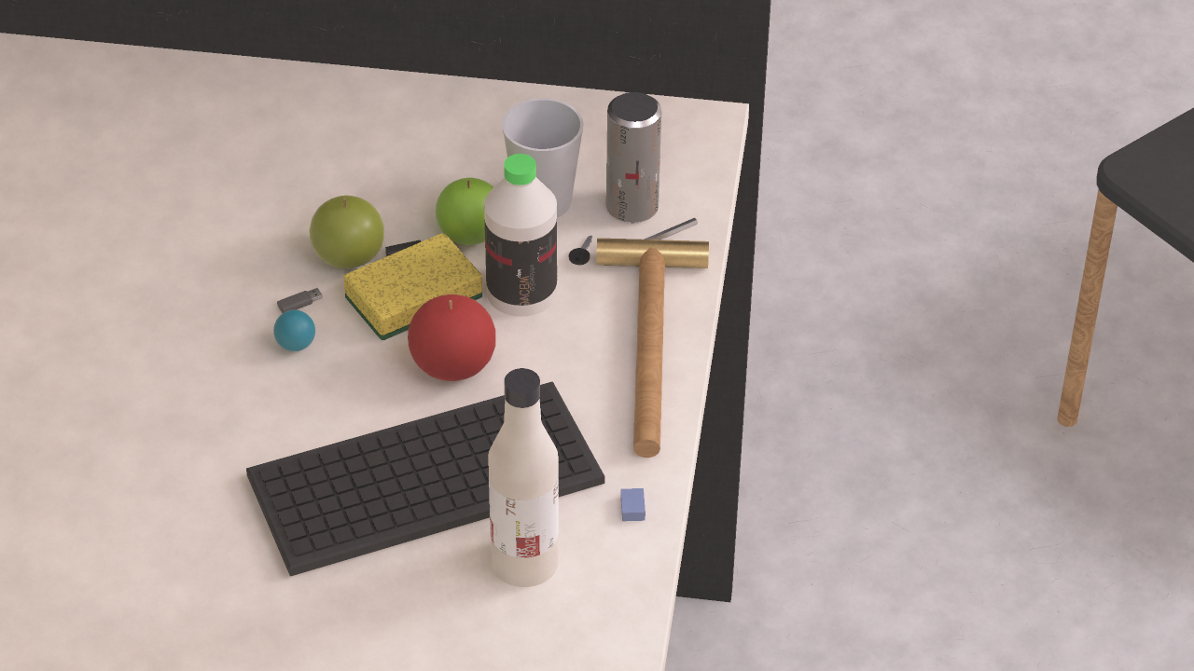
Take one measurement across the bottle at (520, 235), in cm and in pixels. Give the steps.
Actual size ≈ 6.7 cm
Edge pixels: (485, 235), (556, 235)
Size in pixels = 556 - 485 = 71 px
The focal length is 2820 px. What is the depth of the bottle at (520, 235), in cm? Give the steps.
Distance = focal length * actual size / size in pixels = 2820 * 6.7 / 71 = 266.1 cm
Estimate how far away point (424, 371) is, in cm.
265.0
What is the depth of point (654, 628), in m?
2.462
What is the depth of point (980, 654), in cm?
362.5
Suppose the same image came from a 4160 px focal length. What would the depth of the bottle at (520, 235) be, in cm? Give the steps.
Distance = focal length * actual size / size in pixels = 4160 * 6.7 / 71 = 392.6 cm
